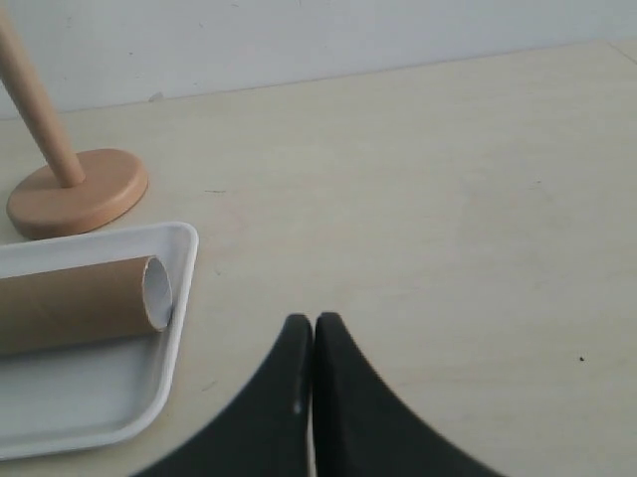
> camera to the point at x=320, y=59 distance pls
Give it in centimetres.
Roughly 64.1 centimetres.
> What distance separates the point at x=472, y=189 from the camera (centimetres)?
Roughly 42.9 centimetres.
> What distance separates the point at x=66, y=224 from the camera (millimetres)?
Roughly 439 millimetres.
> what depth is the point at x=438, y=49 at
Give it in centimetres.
Roughly 64.1 centimetres.
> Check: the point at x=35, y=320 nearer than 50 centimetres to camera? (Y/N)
Y.
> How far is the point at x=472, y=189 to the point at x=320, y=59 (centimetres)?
Roughly 30.9 centimetres.
